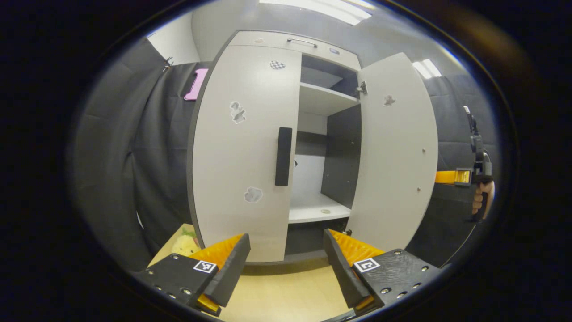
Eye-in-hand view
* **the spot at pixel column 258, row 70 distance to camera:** 316 mm
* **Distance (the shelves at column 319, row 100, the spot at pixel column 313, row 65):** 174 mm
